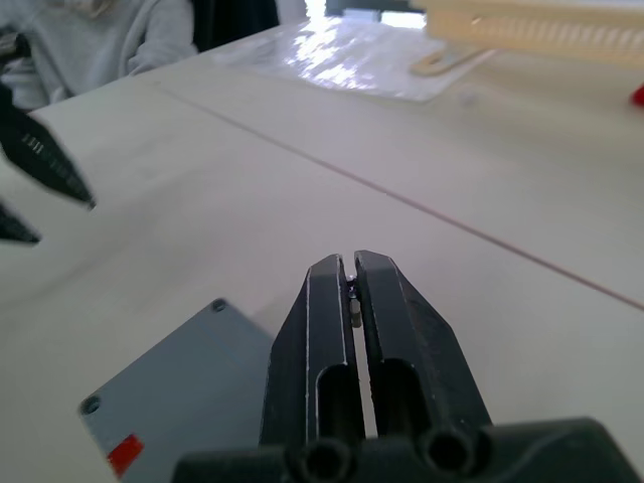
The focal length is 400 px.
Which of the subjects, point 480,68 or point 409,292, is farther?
point 480,68

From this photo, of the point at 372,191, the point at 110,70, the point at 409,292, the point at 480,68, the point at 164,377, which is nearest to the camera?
the point at 409,292

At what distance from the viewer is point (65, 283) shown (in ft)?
0.80

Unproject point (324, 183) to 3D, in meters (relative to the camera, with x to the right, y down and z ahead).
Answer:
(0.003, -0.047, 0.320)

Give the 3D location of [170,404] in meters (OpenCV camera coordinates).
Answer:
(-0.050, 0.054, 0.130)

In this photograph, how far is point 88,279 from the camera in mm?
247

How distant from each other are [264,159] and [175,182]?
79mm

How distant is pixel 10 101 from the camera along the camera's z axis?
19.0 centimetres

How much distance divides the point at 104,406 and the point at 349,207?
20.6 centimetres

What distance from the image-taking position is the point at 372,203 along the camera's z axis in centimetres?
29.8

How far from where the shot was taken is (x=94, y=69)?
33.19 inches

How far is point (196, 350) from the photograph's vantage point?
146 millimetres

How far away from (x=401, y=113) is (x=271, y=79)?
0.19 m

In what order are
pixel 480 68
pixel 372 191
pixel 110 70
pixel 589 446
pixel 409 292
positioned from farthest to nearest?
pixel 110 70
pixel 480 68
pixel 372 191
pixel 409 292
pixel 589 446

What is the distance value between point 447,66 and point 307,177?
0.27m

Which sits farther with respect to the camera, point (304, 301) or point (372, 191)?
point (372, 191)

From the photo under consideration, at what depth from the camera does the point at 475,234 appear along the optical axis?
26.8cm

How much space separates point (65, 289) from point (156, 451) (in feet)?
0.55

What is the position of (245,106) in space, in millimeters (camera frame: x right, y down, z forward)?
(-87, -155, 446)

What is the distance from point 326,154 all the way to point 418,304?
299 mm

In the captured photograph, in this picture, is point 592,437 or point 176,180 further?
point 176,180

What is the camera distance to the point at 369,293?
0.08m

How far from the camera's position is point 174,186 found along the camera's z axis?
0.32 meters
